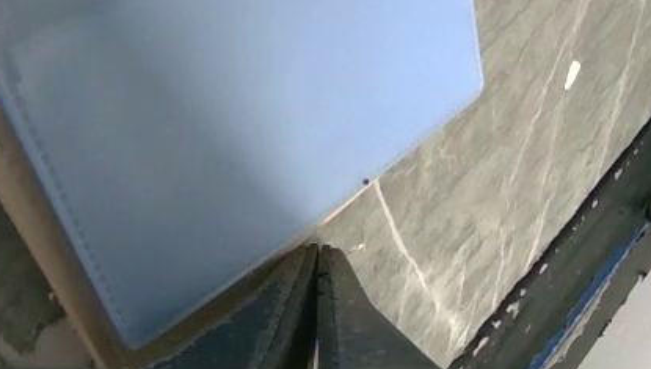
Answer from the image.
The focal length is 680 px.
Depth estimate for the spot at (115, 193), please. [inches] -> Approximately 3.8 in.
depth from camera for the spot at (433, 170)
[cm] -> The camera is 17.8 cm from the spot at (433, 170).
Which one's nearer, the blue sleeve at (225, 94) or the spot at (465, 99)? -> The closer one is the blue sleeve at (225, 94).
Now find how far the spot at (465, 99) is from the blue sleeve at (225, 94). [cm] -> About 6.6 cm, straight-line.
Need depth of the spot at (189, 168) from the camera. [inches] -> It's about 4.1 in away.
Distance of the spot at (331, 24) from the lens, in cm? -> It's about 11.6 cm away.
